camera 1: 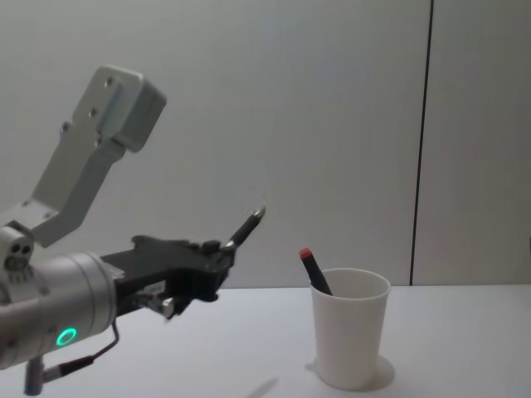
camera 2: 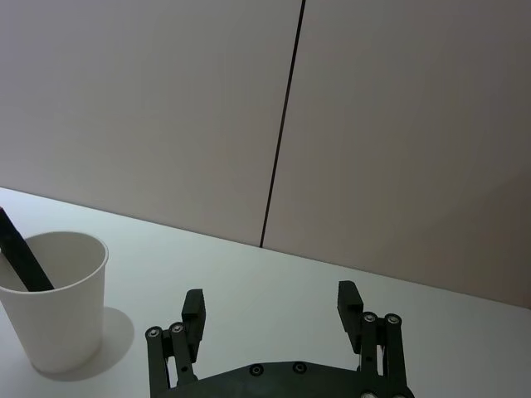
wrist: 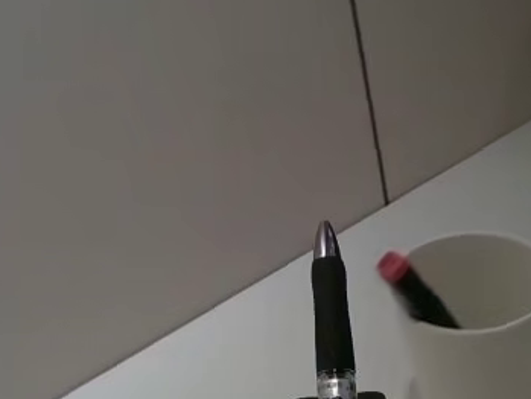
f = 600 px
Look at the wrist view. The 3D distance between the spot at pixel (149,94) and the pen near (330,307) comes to 12 inches.
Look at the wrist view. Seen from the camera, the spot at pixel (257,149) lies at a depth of 20 inches.
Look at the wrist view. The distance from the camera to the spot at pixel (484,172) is 24 inches.
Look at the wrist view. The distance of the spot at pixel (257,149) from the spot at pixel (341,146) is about 4 inches.
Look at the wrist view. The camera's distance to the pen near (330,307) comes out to 7 inches.
